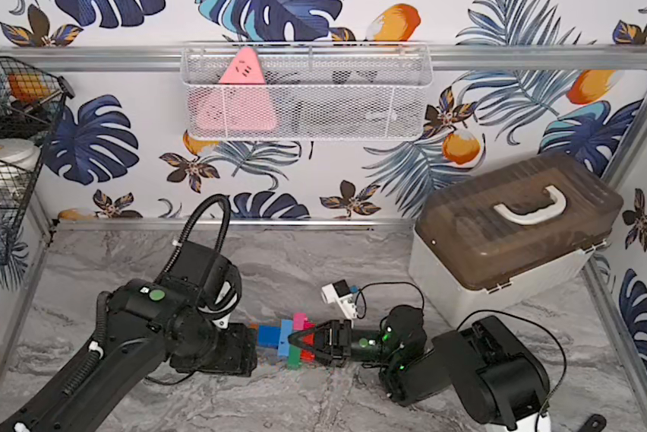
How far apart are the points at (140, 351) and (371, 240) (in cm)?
76.8
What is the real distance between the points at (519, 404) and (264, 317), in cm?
53.5
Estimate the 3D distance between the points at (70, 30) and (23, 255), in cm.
48.2
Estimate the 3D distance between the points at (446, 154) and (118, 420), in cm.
80.1
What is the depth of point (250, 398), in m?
0.981
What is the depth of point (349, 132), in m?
0.930
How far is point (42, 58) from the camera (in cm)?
95.1
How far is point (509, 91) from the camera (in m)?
1.020
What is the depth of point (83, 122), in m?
1.079
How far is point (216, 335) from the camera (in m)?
0.716
